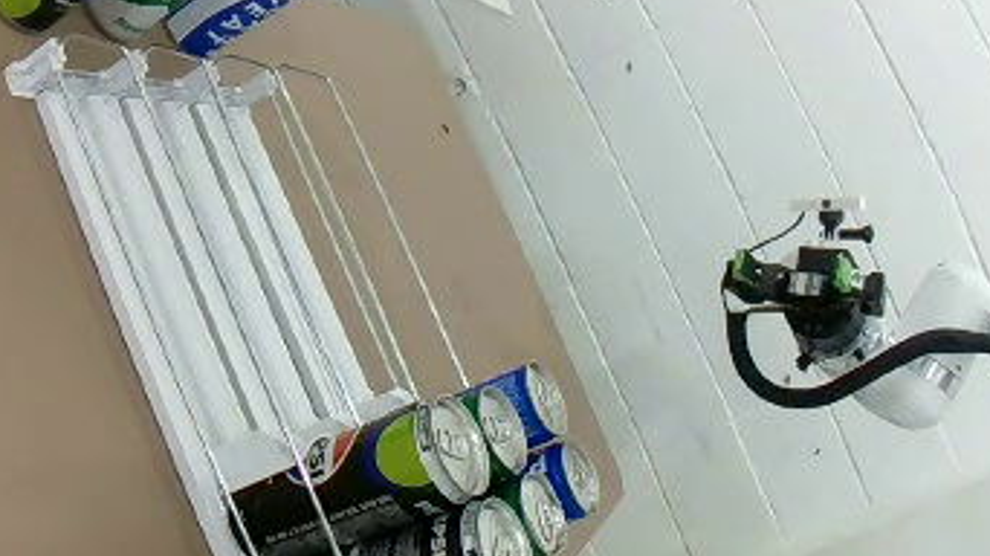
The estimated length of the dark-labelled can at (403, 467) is 134 mm.
